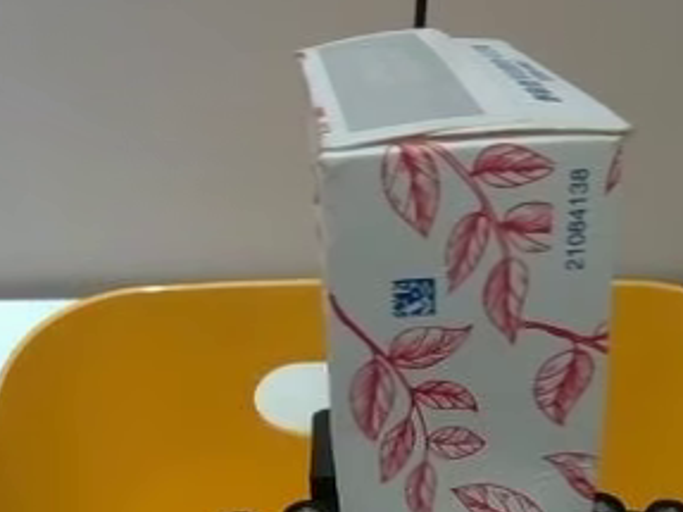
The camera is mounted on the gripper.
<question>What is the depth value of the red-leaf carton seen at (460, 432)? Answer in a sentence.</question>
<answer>The red-leaf carton seen at (460, 432) lies at roughly 0.120 m from the camera.</answer>
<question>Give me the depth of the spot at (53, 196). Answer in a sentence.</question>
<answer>From the viewpoint of this photo, the spot at (53, 196) is 0.402 m away.</answer>
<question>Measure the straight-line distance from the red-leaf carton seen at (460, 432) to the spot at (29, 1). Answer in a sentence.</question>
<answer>The red-leaf carton seen at (460, 432) and the spot at (29, 1) are 0.280 m apart.</answer>
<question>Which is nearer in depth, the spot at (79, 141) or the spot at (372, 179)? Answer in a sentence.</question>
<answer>Out of the spot at (79, 141) and the spot at (372, 179), closest to the camera is the spot at (372, 179).</answer>
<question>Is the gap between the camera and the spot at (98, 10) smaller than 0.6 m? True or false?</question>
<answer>true</answer>
